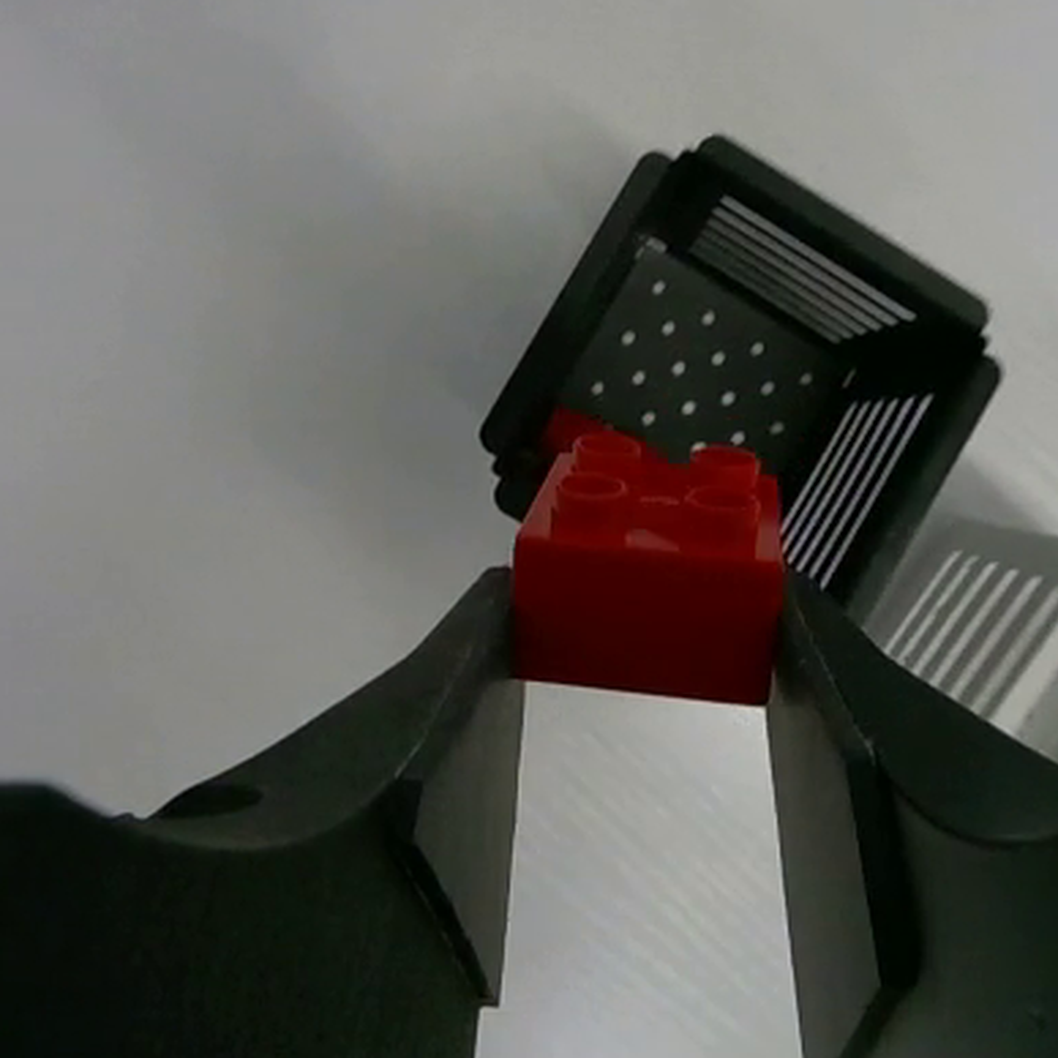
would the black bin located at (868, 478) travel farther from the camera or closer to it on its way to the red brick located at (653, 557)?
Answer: Closer.
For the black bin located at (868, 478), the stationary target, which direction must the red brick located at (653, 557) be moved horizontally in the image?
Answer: Right.
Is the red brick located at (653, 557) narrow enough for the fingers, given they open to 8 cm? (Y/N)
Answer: Y.
